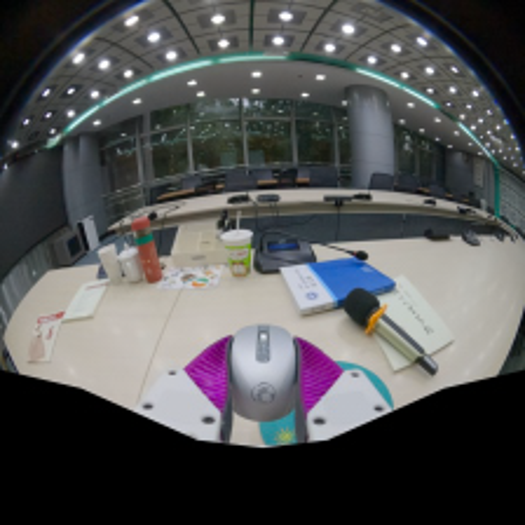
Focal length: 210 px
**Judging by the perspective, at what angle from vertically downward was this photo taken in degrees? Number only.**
63

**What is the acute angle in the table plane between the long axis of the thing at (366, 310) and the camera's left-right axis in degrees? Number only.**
54

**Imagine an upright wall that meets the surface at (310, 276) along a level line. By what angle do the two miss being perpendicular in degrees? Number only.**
1

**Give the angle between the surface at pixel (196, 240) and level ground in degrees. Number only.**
26

